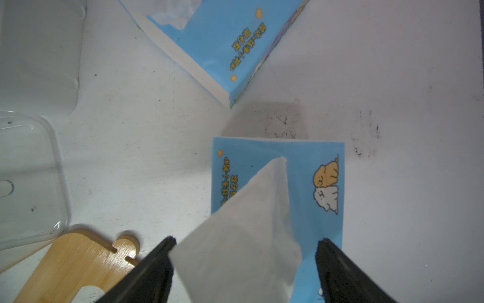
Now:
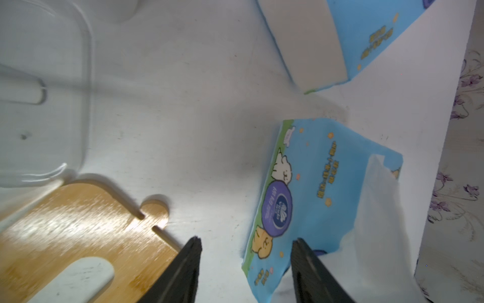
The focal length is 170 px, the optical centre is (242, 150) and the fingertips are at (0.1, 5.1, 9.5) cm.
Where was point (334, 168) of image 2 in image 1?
[233, 182]
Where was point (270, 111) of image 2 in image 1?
[205, 134]
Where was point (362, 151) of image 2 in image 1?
[267, 157]
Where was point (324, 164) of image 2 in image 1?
[221, 182]
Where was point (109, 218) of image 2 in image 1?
[93, 255]
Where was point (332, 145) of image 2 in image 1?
[225, 162]
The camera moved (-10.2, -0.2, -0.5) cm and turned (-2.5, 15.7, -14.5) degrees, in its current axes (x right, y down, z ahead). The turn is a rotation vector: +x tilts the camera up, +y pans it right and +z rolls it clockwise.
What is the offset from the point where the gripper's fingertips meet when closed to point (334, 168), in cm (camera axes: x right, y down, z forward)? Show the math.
In image 1: (233, 182)
Lens distortion: small
With the camera's turn undone = (233, 182) rotated by (2.5, -15.7, 14.5) degrees = (178, 167)
Parallax in x = 178 - 334 = -156 px
Pixels from centre = 178 - 242 = -64 px
Depth = (focal length * move right - pixels from centre * move ahead) / parallax = (170 * (-10.2) - (-64) * (-0.5)) / (-156) = (-1734 - 32) / (-156) = -1766 / (-156) = 11.3 cm
Right of the camera = (x - centre x) * depth / focal length = (334 - 242) * 11.3 / 170 = 6.1 cm
Down from the camera = (y - centre y) * depth / focal length = (168 - 150) * 11.3 / 170 = 1.2 cm
From the fingertips = (right, down, depth) - fingertips = (6.1, 1.2, 11.3) - (0.1, 5.1, 9.5) = (6.0, -3.9, 1.8) cm
Between the fingers? no
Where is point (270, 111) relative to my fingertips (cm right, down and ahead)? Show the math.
In image 1: (205, 134)
Lens distortion: small
With the camera's turn undone = (205, 134) rotated by (2.5, -15.7, 14.5) degrees = (159, 108)
Parallax in x = 159 - 270 = -111 px
Pixels from centre = 159 - 242 = -83 px
Depth = (focal length * move right - pixels from centre * move ahead) / parallax = (170 * (-10.2) - (-83) * (-0.5)) / (-111) = (-1734 - 41.5) / (-111) = -1775.5 / (-111) = 16.0 cm
Right of the camera ~ 2.6 cm
Down from the camera ~ -3.4 cm
From the fingertips = (right, down, depth) - fingertips = (2.6, -3.4, 16.0) - (0.1, 5.1, 9.5) = (2.5, -8.5, 6.5) cm
Between the fingers? no
